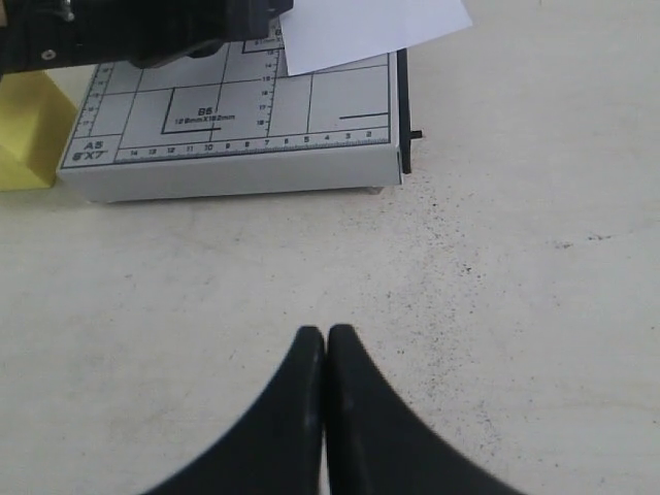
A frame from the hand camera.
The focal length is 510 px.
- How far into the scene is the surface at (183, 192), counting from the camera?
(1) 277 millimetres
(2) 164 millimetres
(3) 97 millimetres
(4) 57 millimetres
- 1
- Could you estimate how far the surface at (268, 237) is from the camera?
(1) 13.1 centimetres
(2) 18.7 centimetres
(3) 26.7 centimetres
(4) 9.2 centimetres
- 3
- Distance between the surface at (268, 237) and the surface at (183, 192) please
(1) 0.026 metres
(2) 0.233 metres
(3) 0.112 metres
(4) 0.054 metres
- 4
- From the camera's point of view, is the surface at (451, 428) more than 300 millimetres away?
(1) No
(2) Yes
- 1
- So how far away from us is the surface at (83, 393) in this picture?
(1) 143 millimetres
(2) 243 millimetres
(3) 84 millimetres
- 2
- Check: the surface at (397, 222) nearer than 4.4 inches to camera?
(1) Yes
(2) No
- 2
